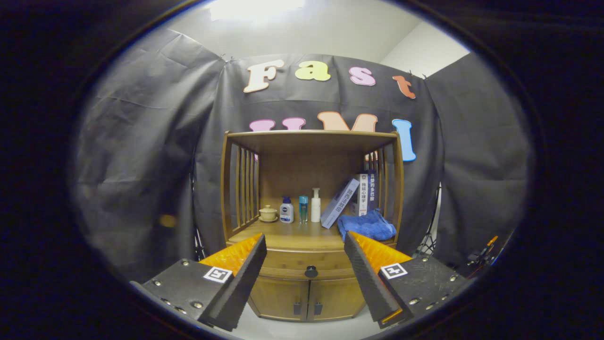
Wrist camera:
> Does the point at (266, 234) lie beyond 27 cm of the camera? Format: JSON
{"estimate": true}
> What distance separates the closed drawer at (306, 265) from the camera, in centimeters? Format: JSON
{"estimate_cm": 39.2}
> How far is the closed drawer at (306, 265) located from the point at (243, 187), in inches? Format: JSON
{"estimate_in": 16.3}
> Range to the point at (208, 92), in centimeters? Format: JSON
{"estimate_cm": 74.1}
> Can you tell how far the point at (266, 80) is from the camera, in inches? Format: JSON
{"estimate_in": 34.0}
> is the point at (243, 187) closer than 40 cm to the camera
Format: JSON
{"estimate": false}
